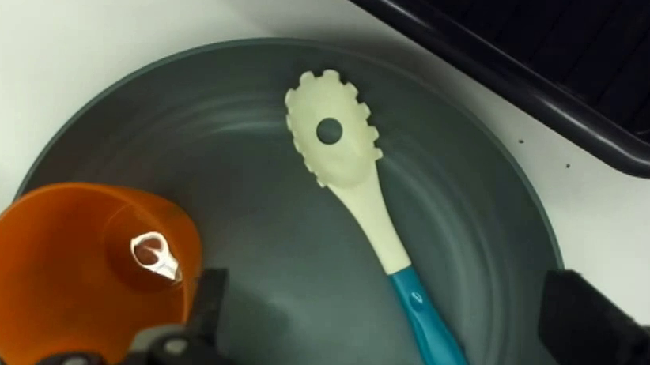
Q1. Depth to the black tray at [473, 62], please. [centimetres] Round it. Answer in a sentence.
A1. It's 24 cm away.

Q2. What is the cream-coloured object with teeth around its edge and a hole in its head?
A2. It is a pasta serving spoon.

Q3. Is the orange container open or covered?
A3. It is open, with no lid on it.

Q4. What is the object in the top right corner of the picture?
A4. A black tray

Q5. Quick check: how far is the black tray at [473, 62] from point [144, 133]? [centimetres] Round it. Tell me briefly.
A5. About 14 cm, straight-line.

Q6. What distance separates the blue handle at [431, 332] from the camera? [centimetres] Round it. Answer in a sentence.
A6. I'd say 26 cm.

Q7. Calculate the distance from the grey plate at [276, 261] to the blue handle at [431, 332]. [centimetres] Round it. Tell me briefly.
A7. About 8 cm apart.

